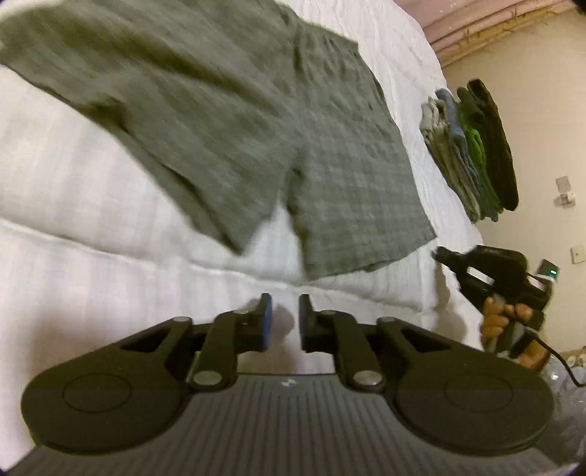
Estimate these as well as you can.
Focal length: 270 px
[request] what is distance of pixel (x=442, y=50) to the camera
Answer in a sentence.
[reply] The depth of pixel (x=442, y=50) is 1.095 metres.
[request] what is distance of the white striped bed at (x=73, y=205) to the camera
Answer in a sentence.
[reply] The depth of the white striped bed at (x=73, y=205) is 0.100 metres.
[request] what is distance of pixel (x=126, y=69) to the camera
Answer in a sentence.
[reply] The depth of pixel (x=126, y=69) is 0.123 metres.
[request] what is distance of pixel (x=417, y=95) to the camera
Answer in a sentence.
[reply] The depth of pixel (x=417, y=95) is 0.523 metres.
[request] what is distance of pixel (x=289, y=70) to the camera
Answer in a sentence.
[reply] The depth of pixel (x=289, y=70) is 0.224 metres.
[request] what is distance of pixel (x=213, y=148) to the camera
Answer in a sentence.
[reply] The depth of pixel (x=213, y=148) is 0.155 metres.
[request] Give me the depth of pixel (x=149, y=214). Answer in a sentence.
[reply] The depth at pixel (x=149, y=214) is 0.125 metres.
